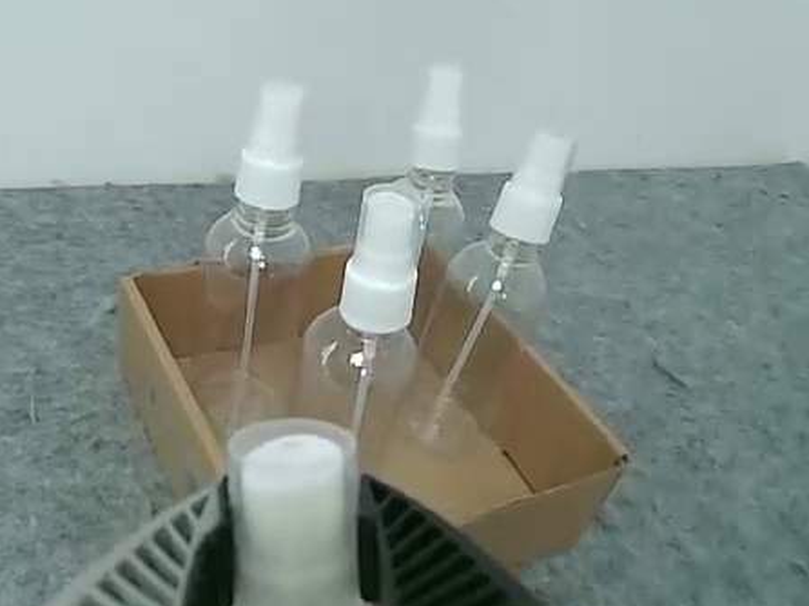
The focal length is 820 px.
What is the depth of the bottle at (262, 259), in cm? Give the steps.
Physical size ≈ 3.8 cm
Edge pixels: (206, 253), (308, 264)
Size in the image = sqrt((308 - 206)^2 + (264 - 253)^2) = 103 px
Depth = focal length * physical size / size in the image = 820 * 3.8 / 103 = 30.3 cm
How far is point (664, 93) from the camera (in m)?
0.598
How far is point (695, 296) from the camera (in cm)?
49.8
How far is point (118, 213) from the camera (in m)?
0.447
